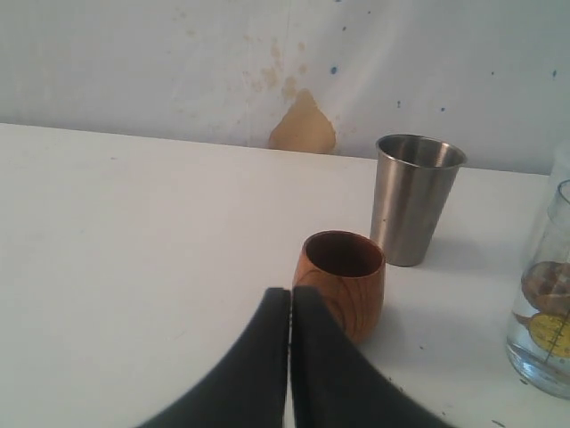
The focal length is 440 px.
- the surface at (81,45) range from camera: 0.68 m
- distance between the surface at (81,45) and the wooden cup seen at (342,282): 0.59 m
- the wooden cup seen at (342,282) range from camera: 0.32 m
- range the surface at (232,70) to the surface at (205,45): 0.05 m
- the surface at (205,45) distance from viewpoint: 0.68 m
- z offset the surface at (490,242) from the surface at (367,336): 0.19 m
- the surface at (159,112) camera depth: 0.74 m
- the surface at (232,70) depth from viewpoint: 0.70 m
